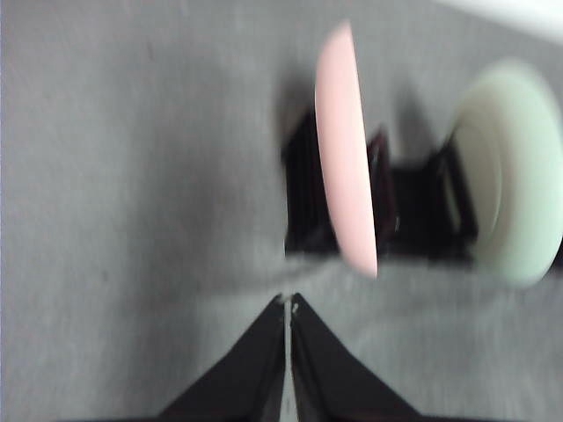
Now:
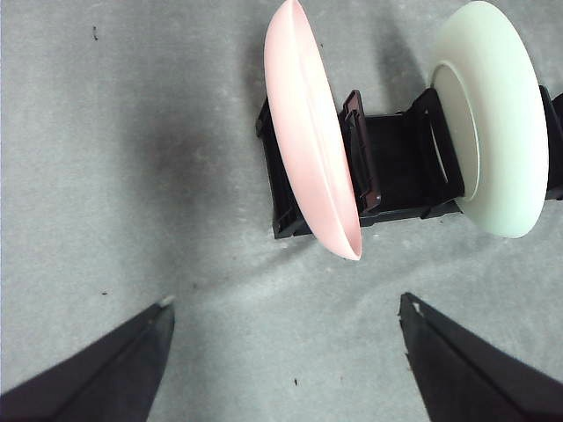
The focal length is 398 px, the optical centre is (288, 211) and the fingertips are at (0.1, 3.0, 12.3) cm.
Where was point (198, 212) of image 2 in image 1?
[214, 219]
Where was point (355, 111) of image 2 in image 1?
[380, 149]
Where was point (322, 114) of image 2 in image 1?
[361, 135]
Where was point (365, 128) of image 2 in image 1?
[387, 166]
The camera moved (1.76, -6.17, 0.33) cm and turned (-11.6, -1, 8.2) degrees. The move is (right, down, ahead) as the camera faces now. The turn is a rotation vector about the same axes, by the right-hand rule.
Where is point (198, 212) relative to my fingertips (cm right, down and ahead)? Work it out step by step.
Same point in image 1: (214, 219)
Lens distortion: small
Corrected for the turn = (214, 219) rotated by (11.6, 1, -8.2) degrees = (216, 148)
Parallax in y = 148 - 212 = -64 px
Pixels from centre = 148 - 211 = -63 px
Depth = (focal length * move down - pixels from centre * move ahead) / parallax = (398 * (-6.17) - (-63) * 0.33) / (-64) = (-2455.66 - (-20.79)) / (-64) = -2434.87 / (-64) = 38.0 cm
Right of the camera = (x - centre x) * depth / focal length = (198 - 288) * 38.0 / 398 = -8.6 cm
Down from the camera = (y - centre y) * depth / focal length = (212 - 211) * 38.0 / 398 = 0.1 cm
From the fingertips = (right, down, depth) - fingertips = (-8.6, 0.1, 38.0) - (0.1, 3.0, 12.3) = (-8.7, -2.9, 25.7) cm
If I closed now, would that point be between the fingertips? no
